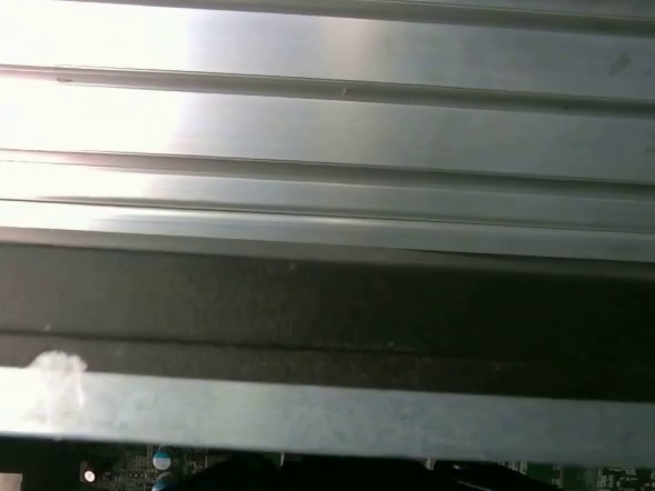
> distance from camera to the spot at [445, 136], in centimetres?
21.9 centimetres
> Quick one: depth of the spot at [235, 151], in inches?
8.5 inches
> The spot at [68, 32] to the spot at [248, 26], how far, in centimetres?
8.6 centimetres
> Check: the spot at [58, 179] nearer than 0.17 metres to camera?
no
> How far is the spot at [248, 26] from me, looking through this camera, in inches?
8.4 inches
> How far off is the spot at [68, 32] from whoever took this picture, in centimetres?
20.8 centimetres
